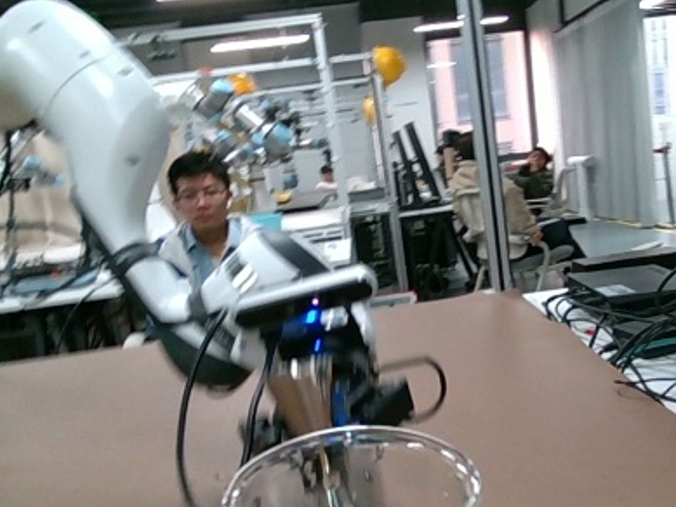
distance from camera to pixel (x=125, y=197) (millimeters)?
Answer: Looks like 659 millimeters.
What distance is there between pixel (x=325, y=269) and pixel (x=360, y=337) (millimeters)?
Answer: I get 77 millimeters.
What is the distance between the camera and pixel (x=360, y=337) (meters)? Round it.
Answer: That's 0.54 meters.
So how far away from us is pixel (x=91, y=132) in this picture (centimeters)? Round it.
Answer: Its depth is about 66 centimeters.
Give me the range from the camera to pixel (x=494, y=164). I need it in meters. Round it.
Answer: It's roughly 1.41 meters from the lens.
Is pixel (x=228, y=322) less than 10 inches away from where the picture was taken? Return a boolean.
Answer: false
